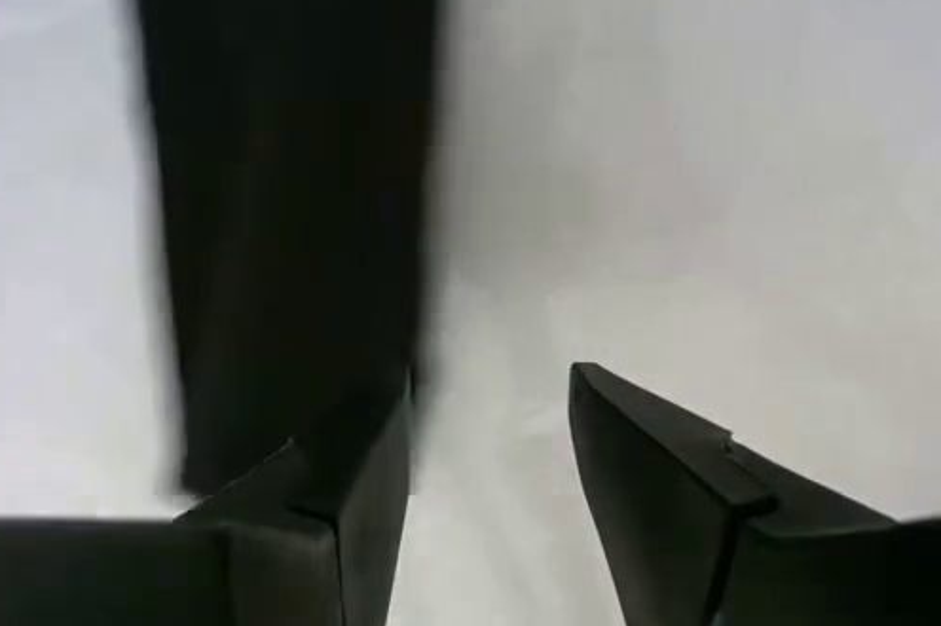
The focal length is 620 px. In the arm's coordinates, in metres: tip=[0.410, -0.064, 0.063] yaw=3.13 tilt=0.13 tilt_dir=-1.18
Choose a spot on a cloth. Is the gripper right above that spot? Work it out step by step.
Cloth: pixel (289, 196)
Where the gripper would land: (482, 287)
Error right in the picture ≈ -0.061 m
Error up in the picture ≈ 0.030 m
Picture right, in the arm's axes = (cos(yaw), sin(yaw)) = (cos(3.13), sin(3.13)) = (-1.000, 0.012)
Picture up, in the arm's axes = (-sin(yaw), cos(yaw)) = (-0.012, -1.000)
Move = error right × picture right + error up × picture up = -0.061 × (-1.000, 0.012) + 0.030 × (-0.012, -1.000) = (0.061, -0.031) m
Goal = tip + move = (0.410, -0.064) + (0.061, -0.031) = (0.471, -0.095) m
Distance to move = √(0.061² + (-0.031)²) = 0.068 m
Lined up (within 0.02 m)? 0.068 ≥ 0.02, so no
